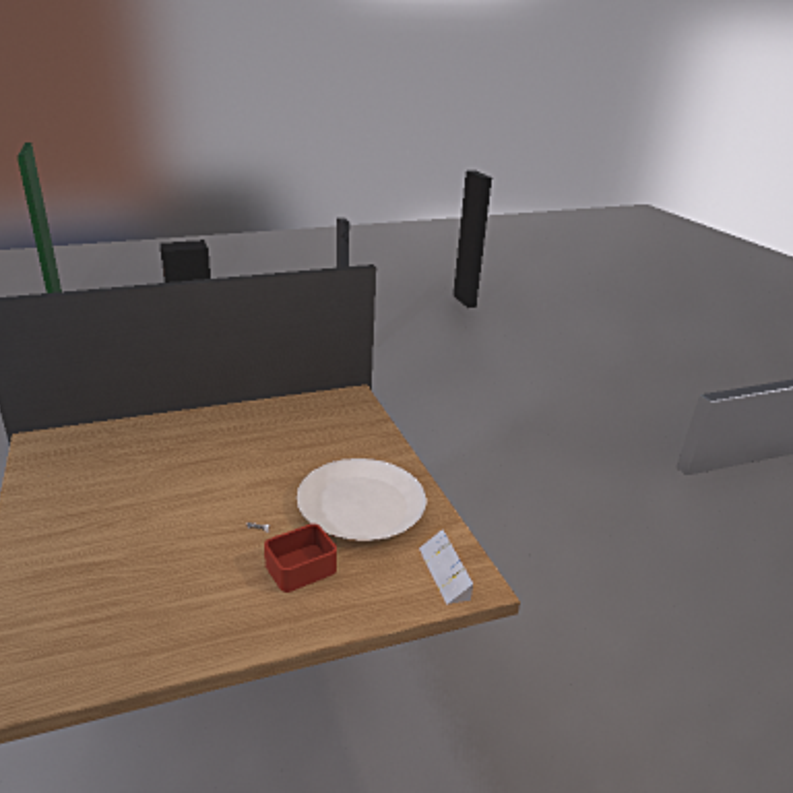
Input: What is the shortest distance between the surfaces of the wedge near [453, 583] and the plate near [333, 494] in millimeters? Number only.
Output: 35
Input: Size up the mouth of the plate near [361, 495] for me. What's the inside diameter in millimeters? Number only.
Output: 221
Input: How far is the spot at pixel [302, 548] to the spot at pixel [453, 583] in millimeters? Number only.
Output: 245
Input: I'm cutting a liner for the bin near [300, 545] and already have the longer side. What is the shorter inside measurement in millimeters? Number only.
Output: 68
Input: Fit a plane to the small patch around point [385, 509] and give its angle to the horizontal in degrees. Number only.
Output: 0
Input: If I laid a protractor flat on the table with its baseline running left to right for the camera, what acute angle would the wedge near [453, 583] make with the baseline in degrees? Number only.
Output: 72
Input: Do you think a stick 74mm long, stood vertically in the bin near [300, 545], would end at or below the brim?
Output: No
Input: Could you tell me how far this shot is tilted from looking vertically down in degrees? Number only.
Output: 60
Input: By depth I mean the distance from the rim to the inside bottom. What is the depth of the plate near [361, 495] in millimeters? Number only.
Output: 20
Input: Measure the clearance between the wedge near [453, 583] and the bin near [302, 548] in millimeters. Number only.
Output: 141
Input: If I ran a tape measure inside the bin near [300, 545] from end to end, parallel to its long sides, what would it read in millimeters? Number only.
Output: 87
